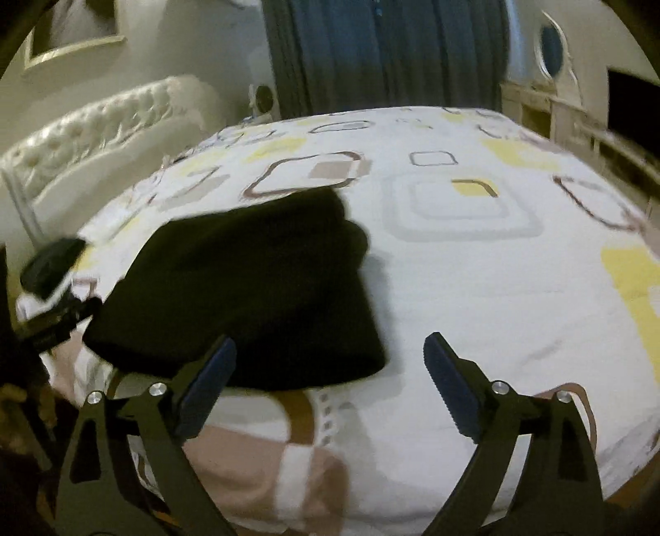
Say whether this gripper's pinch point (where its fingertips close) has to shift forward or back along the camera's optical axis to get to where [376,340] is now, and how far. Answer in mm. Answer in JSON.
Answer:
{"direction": "forward", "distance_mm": 35}

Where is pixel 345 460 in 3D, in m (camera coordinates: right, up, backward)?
(0.010, -0.127, -0.129)

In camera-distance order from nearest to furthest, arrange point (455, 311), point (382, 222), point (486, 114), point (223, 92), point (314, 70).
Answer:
point (455, 311) < point (382, 222) < point (486, 114) < point (223, 92) < point (314, 70)

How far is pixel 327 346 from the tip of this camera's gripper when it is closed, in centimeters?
3.1

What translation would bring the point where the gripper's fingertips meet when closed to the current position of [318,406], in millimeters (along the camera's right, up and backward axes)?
(-10, -66, -36)

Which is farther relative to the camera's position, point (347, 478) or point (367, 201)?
point (367, 201)

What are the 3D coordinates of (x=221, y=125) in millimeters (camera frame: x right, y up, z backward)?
(-825, 1068, -1579)

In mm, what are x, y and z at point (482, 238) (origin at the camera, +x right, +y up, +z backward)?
(193, 35, -280)

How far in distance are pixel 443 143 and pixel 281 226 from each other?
24.54 inches

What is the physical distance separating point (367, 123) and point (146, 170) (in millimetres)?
1124

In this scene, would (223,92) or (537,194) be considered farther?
(223,92)

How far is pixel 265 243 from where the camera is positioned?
22.1cm

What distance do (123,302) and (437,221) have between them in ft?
1.268

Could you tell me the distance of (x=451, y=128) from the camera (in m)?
0.771

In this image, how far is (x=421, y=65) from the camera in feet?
6.878

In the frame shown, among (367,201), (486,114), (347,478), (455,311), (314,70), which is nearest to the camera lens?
(347,478)

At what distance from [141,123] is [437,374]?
1.640 meters

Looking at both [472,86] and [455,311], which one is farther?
[472,86]

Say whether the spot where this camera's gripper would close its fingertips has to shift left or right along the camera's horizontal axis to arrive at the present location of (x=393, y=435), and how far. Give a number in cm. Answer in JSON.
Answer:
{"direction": "right", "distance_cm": 4.1}

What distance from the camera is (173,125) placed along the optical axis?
1156 millimetres

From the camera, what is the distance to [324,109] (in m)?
2.673

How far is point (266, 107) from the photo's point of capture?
2.399m

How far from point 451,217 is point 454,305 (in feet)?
0.532

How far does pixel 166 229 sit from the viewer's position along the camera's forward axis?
10.99 inches

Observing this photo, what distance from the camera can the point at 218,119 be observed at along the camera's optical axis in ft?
5.057

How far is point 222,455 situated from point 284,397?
0.070 meters

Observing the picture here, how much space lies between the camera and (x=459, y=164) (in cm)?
47.9
